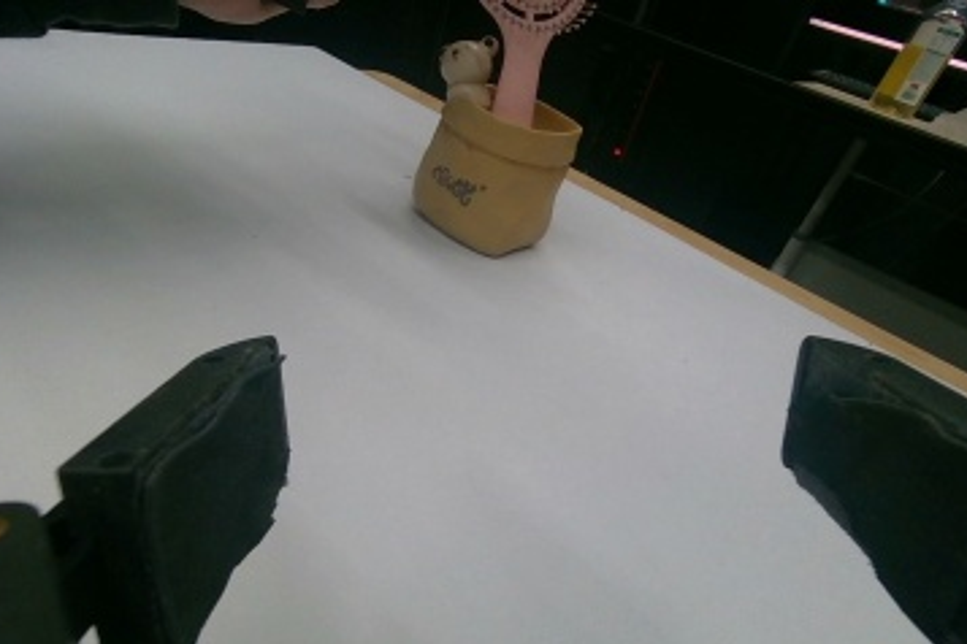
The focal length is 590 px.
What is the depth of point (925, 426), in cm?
6.8
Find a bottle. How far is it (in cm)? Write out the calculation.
Pixel: (911, 74)
Endpoints: (908, 43), (944, 67)
Span in pixels = √((944 - 908)² + (67 - 43)²) = 43 px
Real span ≈ 7.7 cm
Distance from the camera = focal length · real span / span in pixels = 590 · 7.7 / 43 = 105.7 cm
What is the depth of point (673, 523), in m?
0.207
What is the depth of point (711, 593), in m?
0.187
